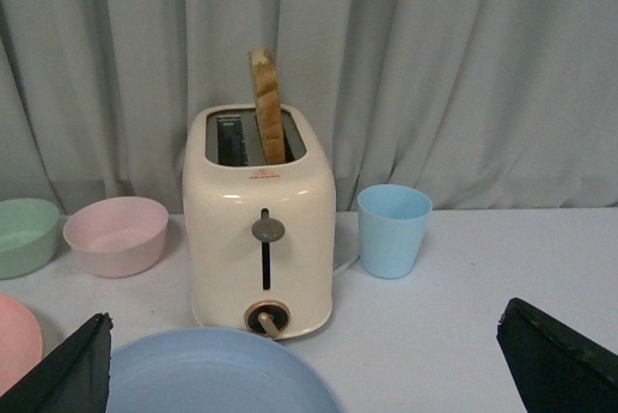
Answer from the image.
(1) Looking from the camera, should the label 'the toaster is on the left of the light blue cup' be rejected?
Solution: no
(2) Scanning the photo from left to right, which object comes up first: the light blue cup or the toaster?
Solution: the toaster
